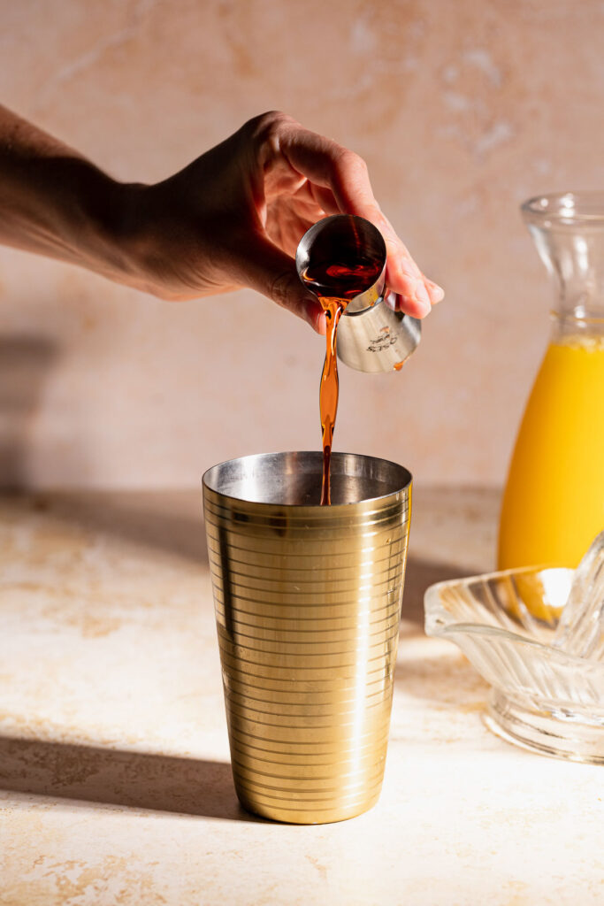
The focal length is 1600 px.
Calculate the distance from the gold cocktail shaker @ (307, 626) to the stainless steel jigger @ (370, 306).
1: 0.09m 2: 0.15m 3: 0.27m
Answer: 2: 0.15m
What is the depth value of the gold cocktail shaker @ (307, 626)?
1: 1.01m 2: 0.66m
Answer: 2: 0.66m
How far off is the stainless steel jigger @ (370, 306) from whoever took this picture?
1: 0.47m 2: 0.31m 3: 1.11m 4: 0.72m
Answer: 4: 0.72m
